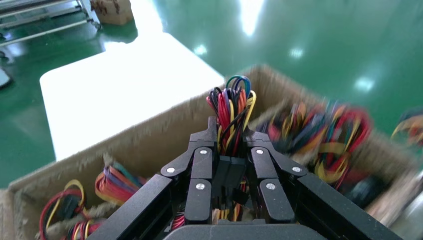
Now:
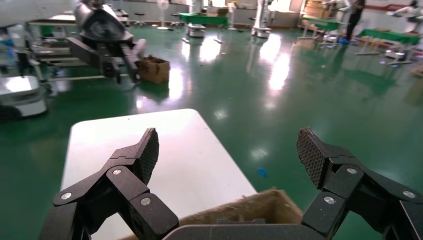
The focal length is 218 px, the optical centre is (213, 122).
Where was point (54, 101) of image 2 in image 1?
[15, 68]
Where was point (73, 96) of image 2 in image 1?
[34, 58]
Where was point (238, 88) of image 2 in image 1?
[210, 12]
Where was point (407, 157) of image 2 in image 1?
[388, 48]
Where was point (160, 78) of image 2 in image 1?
[123, 18]
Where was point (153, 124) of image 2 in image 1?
[124, 59]
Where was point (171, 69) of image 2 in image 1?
[131, 5]
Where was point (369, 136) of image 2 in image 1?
[351, 35]
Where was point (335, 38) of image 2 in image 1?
out of view
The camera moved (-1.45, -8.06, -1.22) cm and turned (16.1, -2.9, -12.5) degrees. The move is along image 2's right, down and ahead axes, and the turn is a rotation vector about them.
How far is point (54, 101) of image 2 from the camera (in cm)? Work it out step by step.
Match in image 1: (15, 68)
Lens distortion: small
Without the rotation = (15, 68) rotated by (-16.1, 2.9, 12.5) degrees = (52, 94)
Parallax in y = 94 − 101 = -7 px, too small to triangulate
Estimated depth ≈ 244.0 cm
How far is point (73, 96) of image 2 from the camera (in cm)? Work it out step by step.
Match in image 1: (34, 58)
Lens distortion: small
Without the rotation = (34, 58) rotated by (-16.1, 2.9, 12.5) degrees = (72, 90)
Parallax in y = 90 − 96 = -6 px, too small to triangulate
Estimated depth ≈ 259.2 cm
